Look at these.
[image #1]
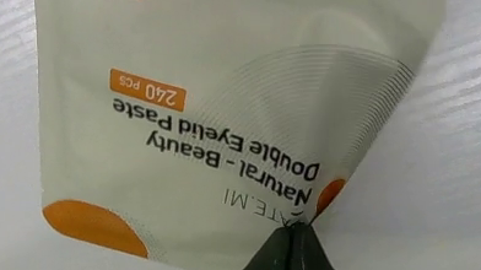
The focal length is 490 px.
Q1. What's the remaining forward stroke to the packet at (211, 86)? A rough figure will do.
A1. 24 mm

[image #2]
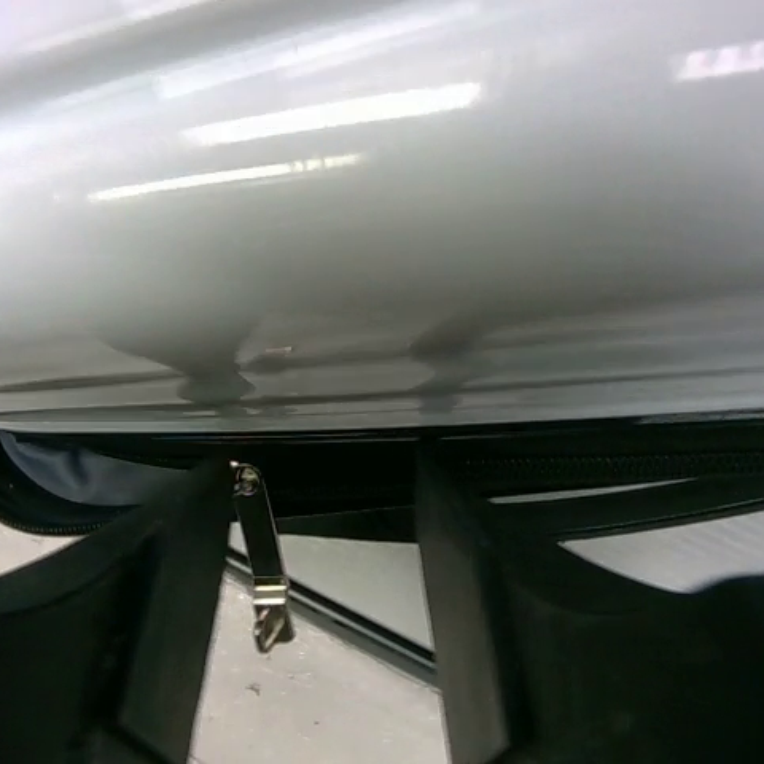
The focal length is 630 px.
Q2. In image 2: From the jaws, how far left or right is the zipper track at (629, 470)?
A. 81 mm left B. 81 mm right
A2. B

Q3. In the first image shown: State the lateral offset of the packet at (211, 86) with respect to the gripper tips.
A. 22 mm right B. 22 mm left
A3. B

